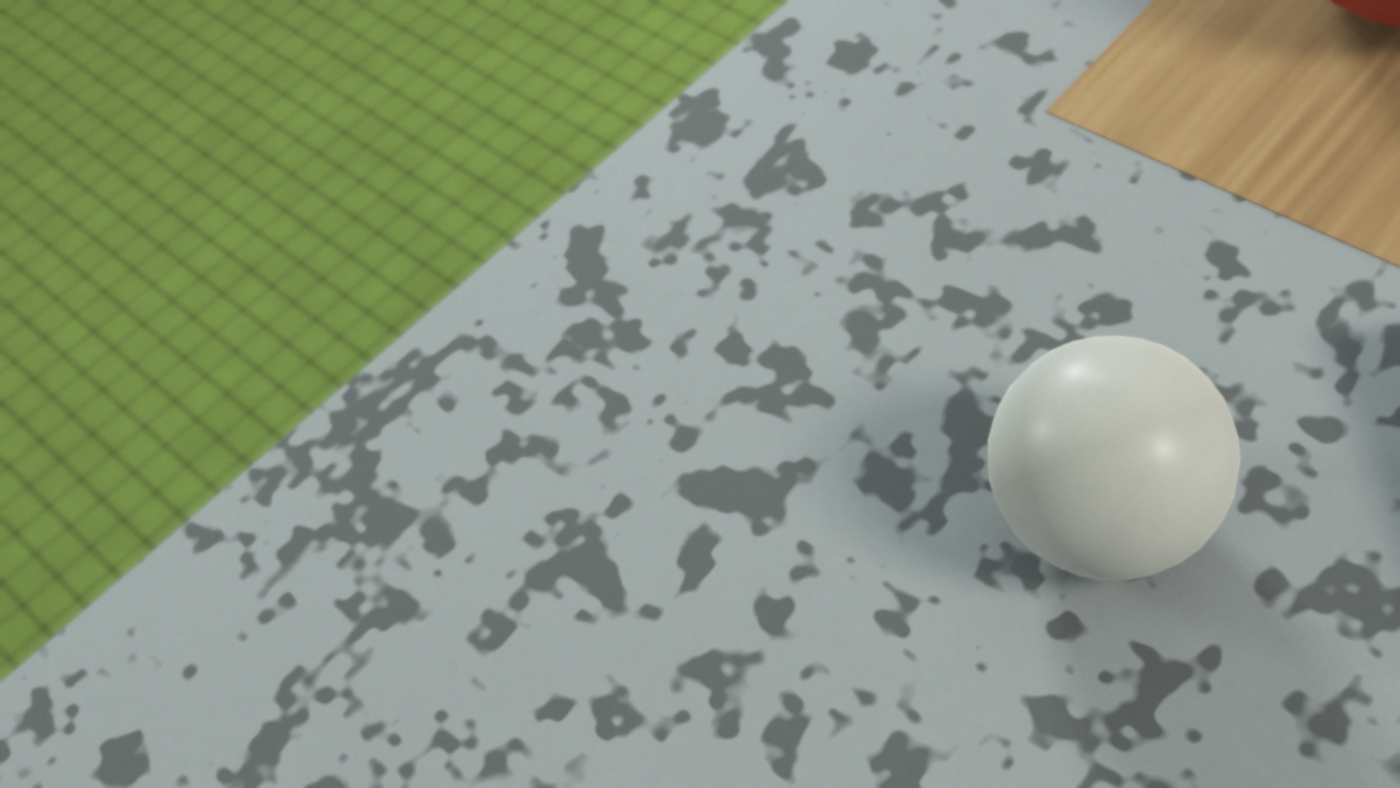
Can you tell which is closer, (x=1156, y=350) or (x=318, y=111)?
(x=1156, y=350)

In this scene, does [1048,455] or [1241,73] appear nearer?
[1048,455]

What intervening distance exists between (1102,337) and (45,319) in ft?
5.324

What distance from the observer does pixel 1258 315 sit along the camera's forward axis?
300mm

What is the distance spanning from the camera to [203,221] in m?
1.745

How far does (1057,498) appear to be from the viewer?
9.79 inches

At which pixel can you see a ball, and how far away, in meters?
[1113, 457], 0.244 meters

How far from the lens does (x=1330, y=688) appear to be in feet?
0.835

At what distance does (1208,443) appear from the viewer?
0.247m

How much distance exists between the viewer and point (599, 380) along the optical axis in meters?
0.318

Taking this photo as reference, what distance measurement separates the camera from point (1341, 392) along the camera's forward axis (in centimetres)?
28.7

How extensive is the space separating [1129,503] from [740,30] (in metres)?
1.588

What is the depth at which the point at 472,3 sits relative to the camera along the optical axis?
74.41 inches

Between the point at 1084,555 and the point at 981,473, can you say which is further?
the point at 981,473

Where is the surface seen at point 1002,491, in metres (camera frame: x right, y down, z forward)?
(0.049, 0.016, 0.259)

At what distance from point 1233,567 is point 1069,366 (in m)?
0.048

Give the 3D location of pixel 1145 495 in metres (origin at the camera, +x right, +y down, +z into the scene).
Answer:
(0.067, 0.015, 0.244)
